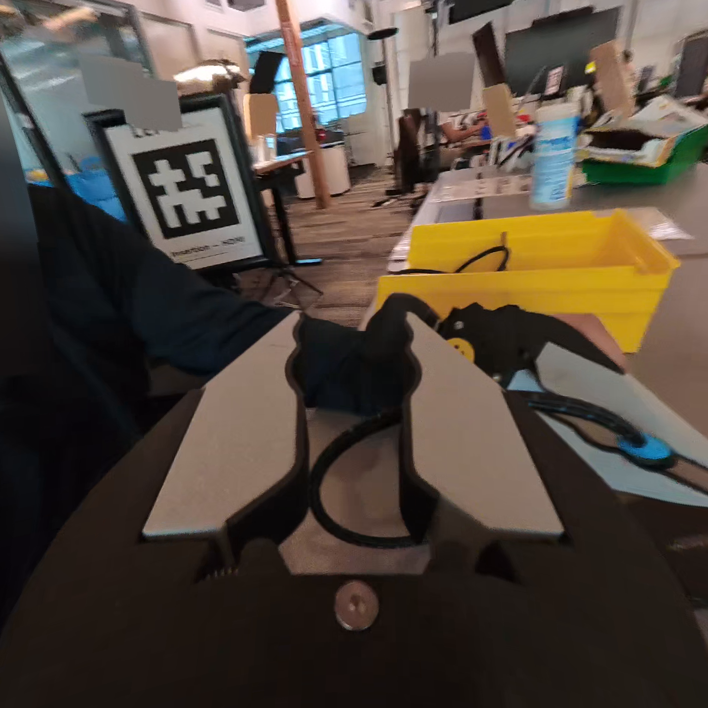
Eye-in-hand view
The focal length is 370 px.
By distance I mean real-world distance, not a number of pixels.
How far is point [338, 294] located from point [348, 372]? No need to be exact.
Approximately 234 cm
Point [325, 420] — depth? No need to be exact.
Approximately 39 cm
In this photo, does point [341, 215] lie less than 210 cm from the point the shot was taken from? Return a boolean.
False
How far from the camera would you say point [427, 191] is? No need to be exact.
Approximately 453 cm
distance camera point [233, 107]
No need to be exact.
Approximately 65 cm
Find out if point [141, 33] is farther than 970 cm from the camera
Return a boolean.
False
